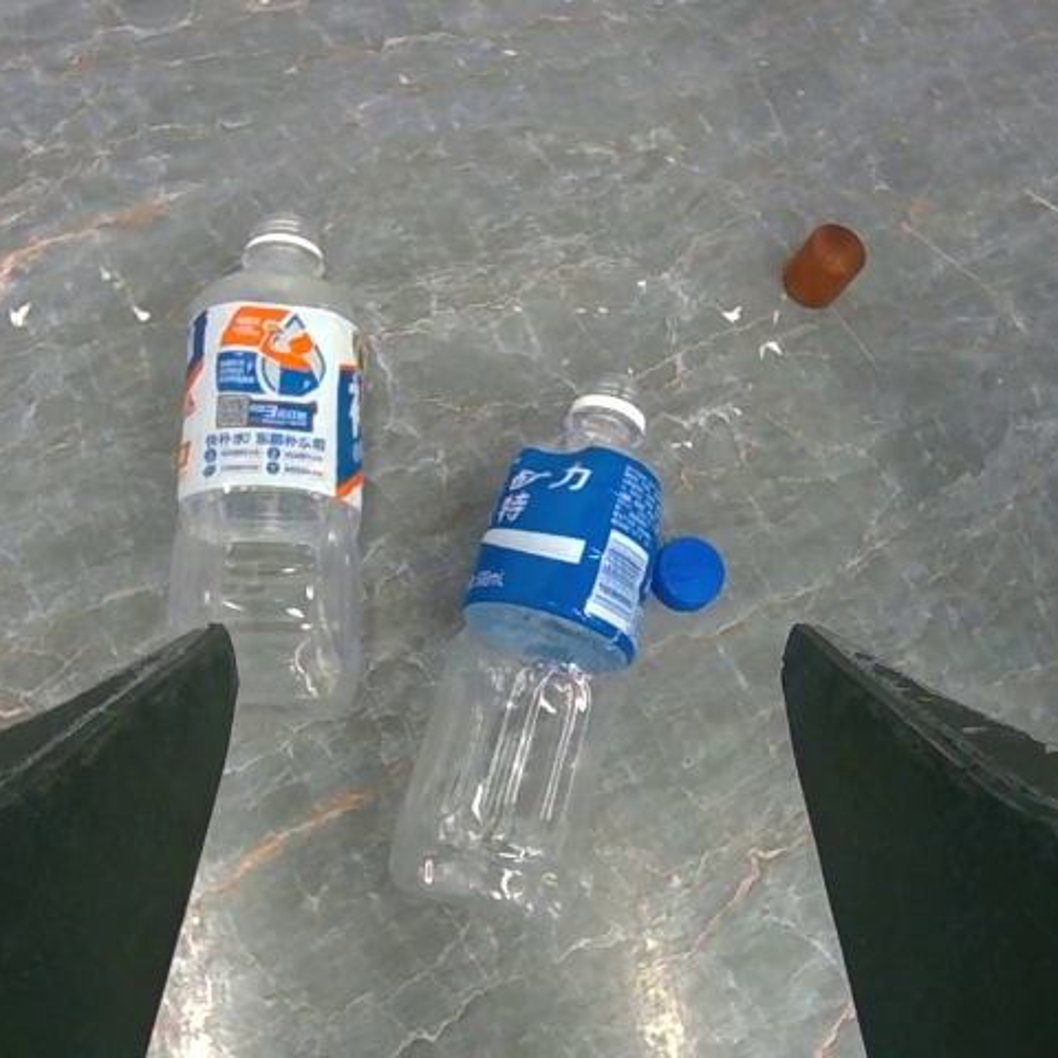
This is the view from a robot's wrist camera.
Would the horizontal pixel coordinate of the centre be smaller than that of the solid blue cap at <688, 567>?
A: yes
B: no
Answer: A: yes
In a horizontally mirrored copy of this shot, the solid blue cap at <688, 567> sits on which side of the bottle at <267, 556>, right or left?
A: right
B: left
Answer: B: left
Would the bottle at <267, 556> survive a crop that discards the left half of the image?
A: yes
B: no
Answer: B: no
